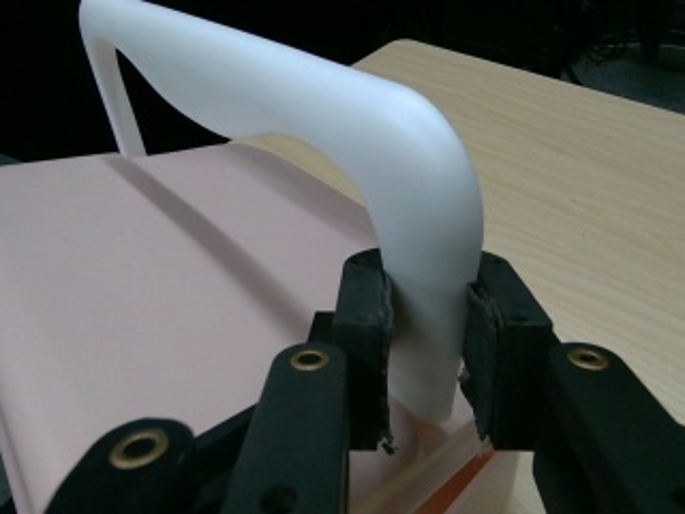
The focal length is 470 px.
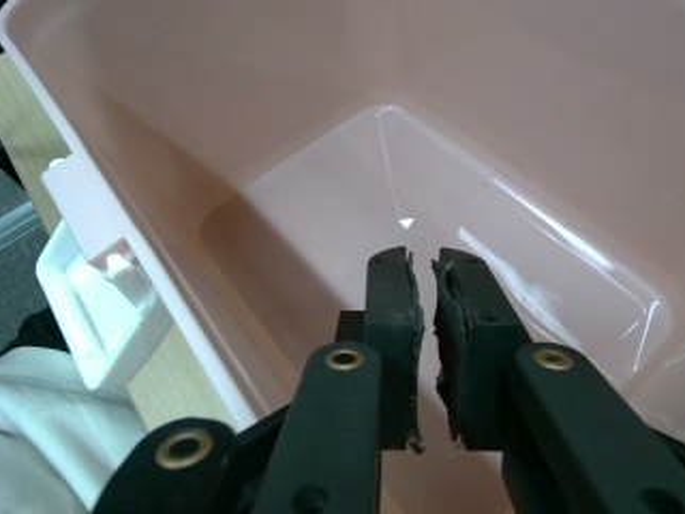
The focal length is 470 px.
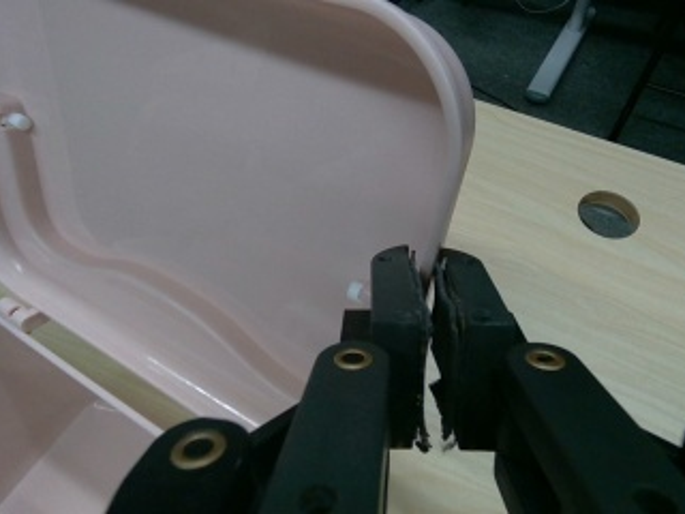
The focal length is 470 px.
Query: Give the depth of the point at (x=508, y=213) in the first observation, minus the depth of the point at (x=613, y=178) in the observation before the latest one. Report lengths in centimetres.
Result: 21.8 cm
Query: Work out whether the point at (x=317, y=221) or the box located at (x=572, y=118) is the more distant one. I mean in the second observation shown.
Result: the point at (x=317, y=221)
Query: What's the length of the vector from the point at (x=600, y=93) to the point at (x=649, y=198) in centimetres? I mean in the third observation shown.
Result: approximately 114.4 cm
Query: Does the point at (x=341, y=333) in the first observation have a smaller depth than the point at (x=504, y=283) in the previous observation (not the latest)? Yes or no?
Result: yes
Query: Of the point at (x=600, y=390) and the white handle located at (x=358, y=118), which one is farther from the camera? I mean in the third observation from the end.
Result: the white handle located at (x=358, y=118)
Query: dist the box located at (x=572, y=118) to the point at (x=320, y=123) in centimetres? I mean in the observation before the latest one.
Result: approximately 14.3 cm
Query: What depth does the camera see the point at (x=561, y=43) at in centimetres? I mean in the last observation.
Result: approximately 139.8 cm
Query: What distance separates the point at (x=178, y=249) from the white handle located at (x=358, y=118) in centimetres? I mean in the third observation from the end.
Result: approximately 11.6 cm
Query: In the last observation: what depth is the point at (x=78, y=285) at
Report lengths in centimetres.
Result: approximately 22.4 cm
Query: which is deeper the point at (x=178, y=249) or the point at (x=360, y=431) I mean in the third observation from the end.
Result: the point at (x=178, y=249)
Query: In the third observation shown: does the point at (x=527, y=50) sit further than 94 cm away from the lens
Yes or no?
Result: yes
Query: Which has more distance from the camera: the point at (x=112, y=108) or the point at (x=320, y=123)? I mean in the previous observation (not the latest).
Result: the point at (x=320, y=123)
